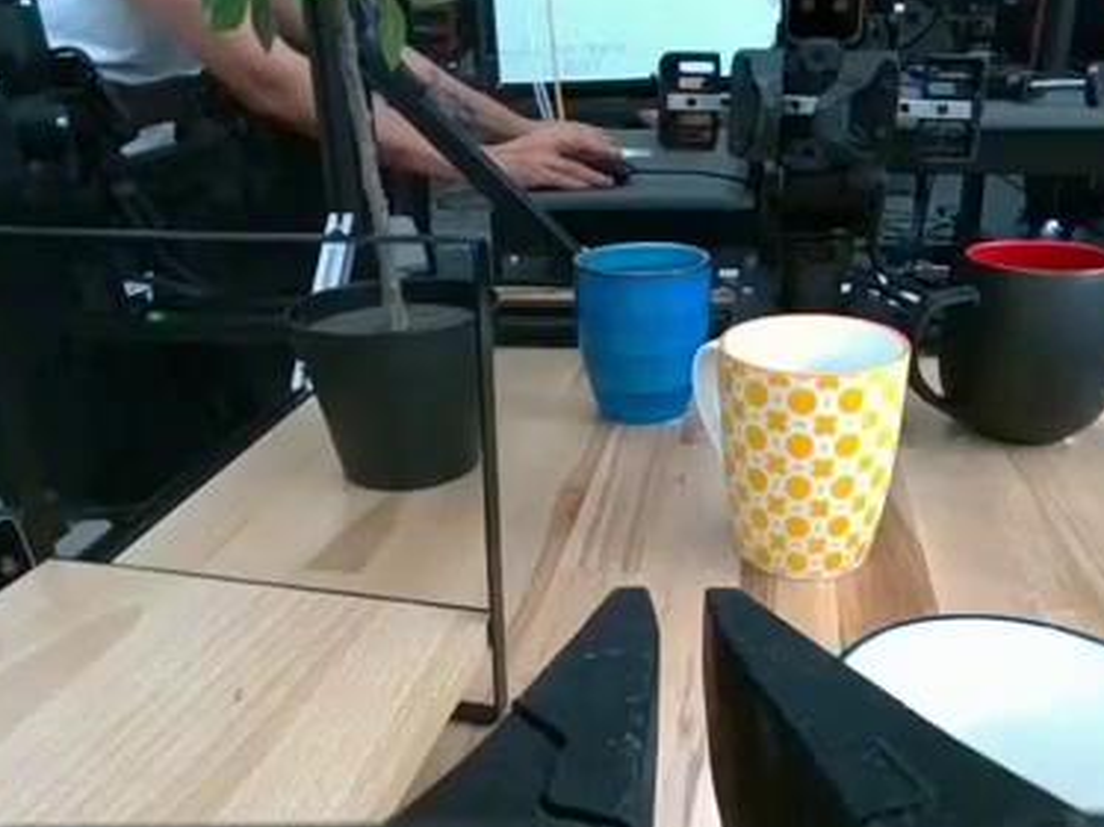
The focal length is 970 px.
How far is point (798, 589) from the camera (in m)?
0.444
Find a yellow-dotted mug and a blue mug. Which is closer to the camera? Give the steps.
Yellow-dotted mug: at (798, 376), depth ≈ 39.7 cm
Blue mug: at (642, 282), depth ≈ 56.9 cm
Depths: 39.7 < 56.9
Answer: yellow-dotted mug
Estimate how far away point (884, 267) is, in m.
0.736
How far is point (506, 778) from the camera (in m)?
0.064
